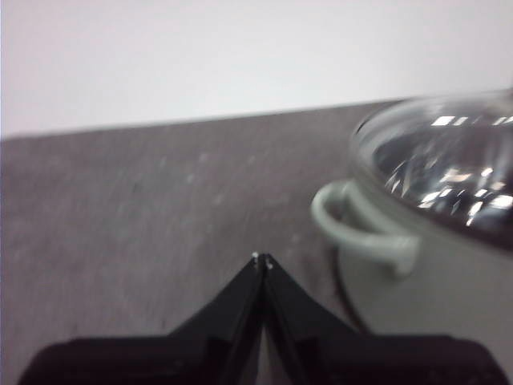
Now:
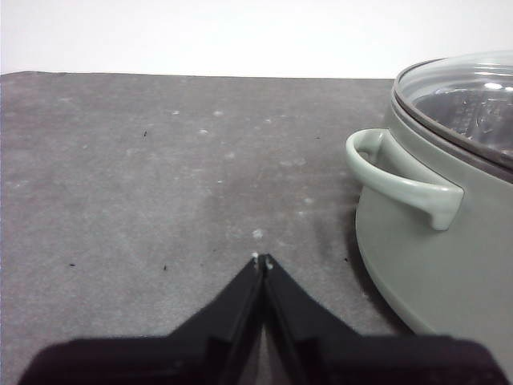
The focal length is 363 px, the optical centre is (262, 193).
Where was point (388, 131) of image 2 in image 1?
[352, 181]
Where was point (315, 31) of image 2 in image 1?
[288, 68]
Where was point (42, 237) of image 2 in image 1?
[45, 305]
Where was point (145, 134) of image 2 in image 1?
[135, 187]
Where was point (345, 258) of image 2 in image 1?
[334, 295]
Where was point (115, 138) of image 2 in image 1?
[106, 194]
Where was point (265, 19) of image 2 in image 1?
[240, 62]
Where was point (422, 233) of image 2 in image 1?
[391, 278]
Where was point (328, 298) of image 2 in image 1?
hidden
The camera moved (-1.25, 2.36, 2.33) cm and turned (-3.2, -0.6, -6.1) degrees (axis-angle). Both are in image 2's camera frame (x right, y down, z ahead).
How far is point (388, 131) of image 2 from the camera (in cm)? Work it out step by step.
Same point in image 1: (352, 181)
Lens distortion: small
With the camera's turn undone = (352, 181) rotated by (3.2, 0.6, 6.1) degrees = (358, 171)
Shift in y = 171 − 131 = 40 px
Pixels from centre = 171 − 193 = -22 px
Depth = (focal length × move down − pixels from centre × move ahead) ÷ shift = (363 × 2.36 − (-22) × 2.33) ÷ 40 = (856.68 − (-51.26)) ÷ 40 = 907.94 ÷ 40 = 22.7 cm
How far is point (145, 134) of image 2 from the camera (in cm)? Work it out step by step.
Same point in image 1: (135, 187)
Lens distortion: small
With the camera's turn undone = (135, 187) rotated by (3.2, 0.6, 6.1) degrees = (141, 153)
Shift in y = 153 − 134 = 19 px
Pixels from centre = 153 − 193 = -40 px
Depth = (focal length × move down − pixels from centre × move ahead) ÷ shift = (363 × 2.36 − (-40) × 2.33) ÷ 19 = (856.68 − (-93.2)) ÷ 19 = 949.88 ÷ 19 = 50.0 cm
